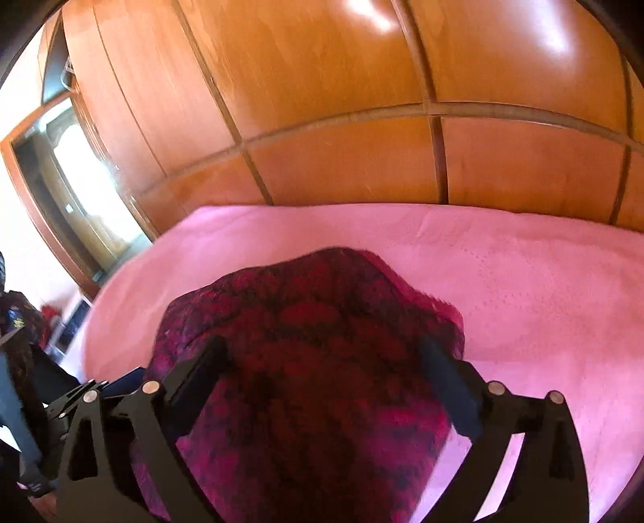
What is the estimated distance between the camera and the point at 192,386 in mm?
76

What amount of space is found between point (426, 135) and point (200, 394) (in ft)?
1.094

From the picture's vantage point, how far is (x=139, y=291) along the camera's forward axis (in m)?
0.343

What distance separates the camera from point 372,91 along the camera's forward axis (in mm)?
244

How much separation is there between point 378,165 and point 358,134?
0.053 metres

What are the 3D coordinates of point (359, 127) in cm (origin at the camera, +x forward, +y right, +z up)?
(28.8, 5.0, 18.9)

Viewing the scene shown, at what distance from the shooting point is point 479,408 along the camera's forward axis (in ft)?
0.188

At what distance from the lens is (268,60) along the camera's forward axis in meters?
0.252

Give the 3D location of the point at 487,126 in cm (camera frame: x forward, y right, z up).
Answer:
(21.2, 19.9, 17.2)

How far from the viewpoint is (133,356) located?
24.4 cm

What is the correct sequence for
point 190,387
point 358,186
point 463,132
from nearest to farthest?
point 190,387 < point 463,132 < point 358,186

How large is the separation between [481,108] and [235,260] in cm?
37.0

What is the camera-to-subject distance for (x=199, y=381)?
8.2 centimetres

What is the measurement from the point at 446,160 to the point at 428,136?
4.0 cm

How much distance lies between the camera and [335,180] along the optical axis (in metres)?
0.370

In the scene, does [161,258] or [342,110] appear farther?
[161,258]

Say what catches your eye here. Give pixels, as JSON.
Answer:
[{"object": "floor", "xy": [124, 260]}, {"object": "pink bedspread", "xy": [543, 302]}, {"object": "garment", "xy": [314, 362]}]

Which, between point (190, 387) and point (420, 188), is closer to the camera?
point (190, 387)
